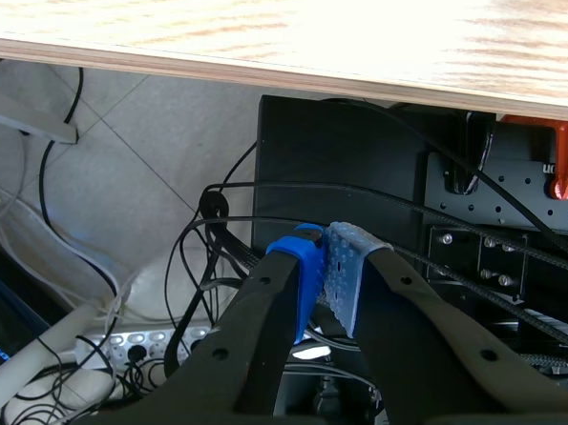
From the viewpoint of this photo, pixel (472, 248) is 34.8 centimeters away.
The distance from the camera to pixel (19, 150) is 77.6 centimeters.
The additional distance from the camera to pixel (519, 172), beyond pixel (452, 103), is 24.3 centimeters.
